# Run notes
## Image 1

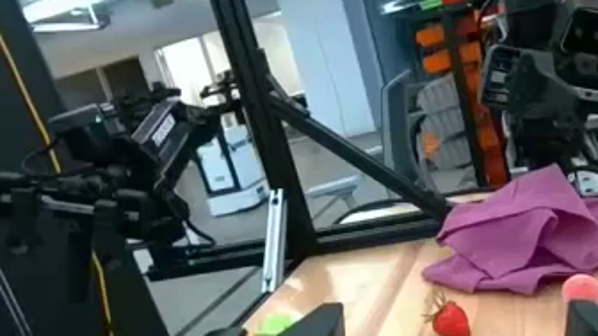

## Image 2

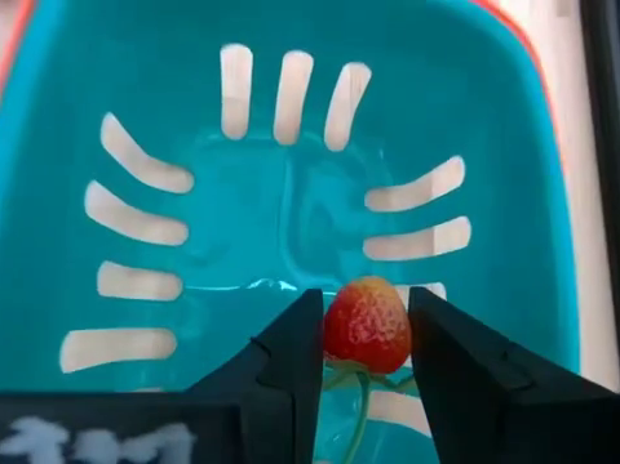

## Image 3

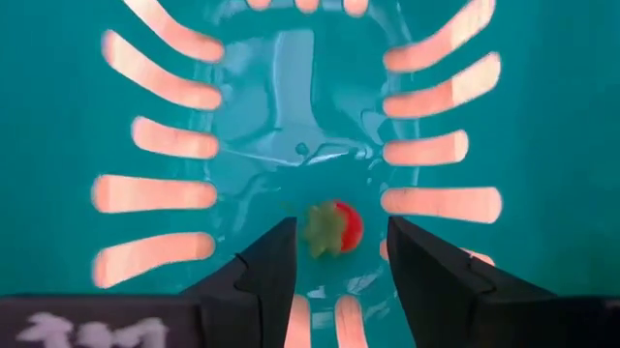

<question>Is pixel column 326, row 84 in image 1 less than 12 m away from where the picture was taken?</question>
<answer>Yes.</answer>
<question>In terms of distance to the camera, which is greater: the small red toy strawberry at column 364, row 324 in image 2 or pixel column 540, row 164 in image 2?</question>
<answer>Pixel column 540, row 164 in image 2.</answer>
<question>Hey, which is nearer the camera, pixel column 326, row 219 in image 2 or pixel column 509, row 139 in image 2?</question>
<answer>Pixel column 509, row 139 in image 2.</answer>
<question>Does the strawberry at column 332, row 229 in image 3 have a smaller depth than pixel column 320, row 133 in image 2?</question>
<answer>Yes.</answer>
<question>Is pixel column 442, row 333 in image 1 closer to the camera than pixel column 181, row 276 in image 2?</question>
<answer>No.</answer>
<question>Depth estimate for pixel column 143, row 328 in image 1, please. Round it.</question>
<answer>Around 2.9 m.</answer>
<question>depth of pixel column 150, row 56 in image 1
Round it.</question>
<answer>Around 5.0 m.</answer>
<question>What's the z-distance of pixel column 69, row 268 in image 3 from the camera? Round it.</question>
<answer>Around 0.1 m.</answer>
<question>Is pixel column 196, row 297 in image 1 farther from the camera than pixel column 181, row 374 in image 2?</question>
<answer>Yes.</answer>
